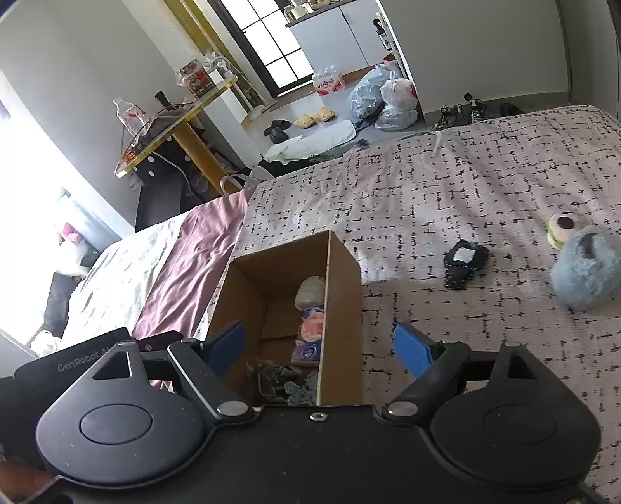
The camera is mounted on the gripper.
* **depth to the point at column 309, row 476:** 3.9 centimetres
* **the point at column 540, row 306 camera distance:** 23.9 centimetres
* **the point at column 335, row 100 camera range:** 206.3 centimetres
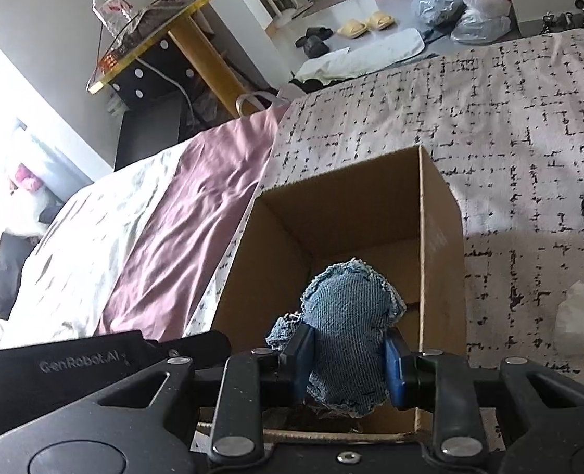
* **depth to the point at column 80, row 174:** 181.0 centimetres
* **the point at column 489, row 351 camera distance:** 23.1 centimetres
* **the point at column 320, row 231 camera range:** 34.6 centimetres
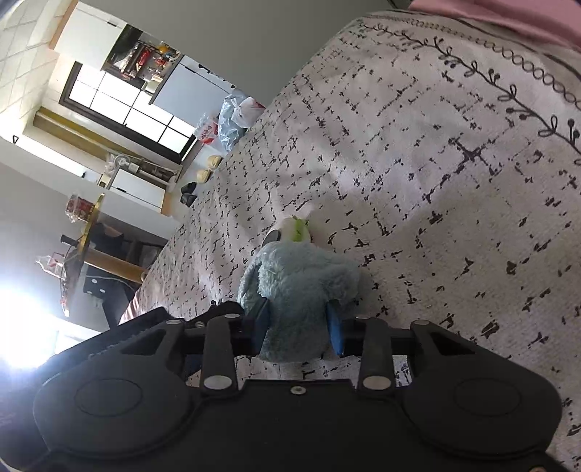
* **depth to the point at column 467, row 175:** 14.4 centimetres
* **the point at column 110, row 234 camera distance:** 137.8 centimetres
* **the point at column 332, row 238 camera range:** 21.9 centimetres
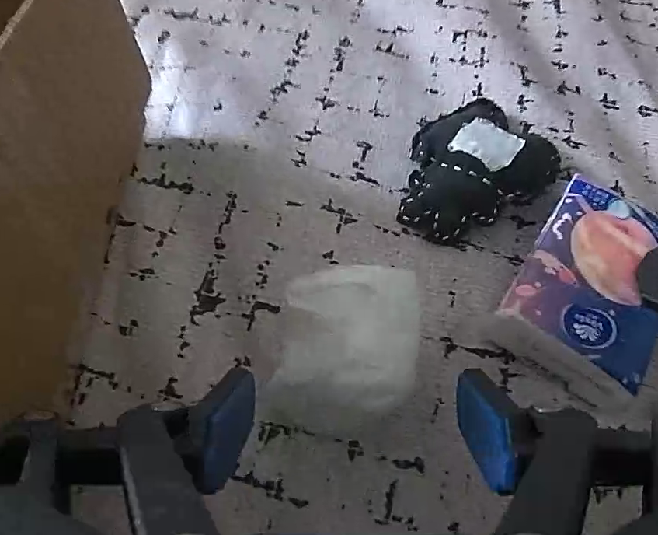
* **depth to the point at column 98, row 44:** 16.5 centimetres
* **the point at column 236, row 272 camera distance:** 19.5 centimetres
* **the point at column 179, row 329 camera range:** 18.5 centimetres
